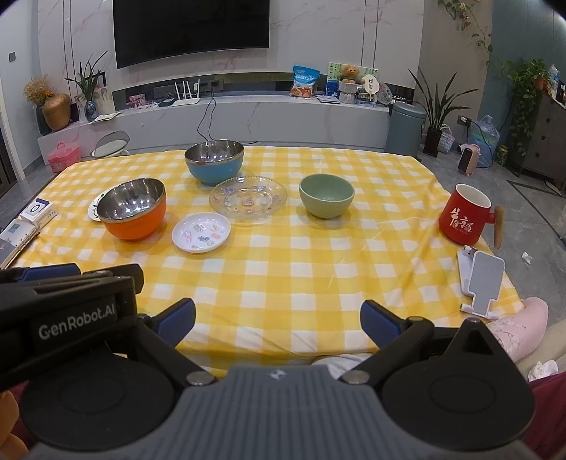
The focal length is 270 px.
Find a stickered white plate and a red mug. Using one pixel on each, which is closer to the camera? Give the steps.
Stickered white plate: pixel (201, 232), depth ≈ 43.1 cm
Red mug: pixel (466, 213), depth ≈ 37.8 cm
Compare the depths: 37.8 < 43.1
Answer: red mug
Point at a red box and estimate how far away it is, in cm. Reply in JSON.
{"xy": [65, 155], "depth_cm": 156.9}
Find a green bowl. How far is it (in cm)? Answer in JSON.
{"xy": [323, 187], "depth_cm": 48.9}
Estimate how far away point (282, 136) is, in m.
1.81
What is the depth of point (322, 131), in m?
1.78
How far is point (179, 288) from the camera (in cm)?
34.3
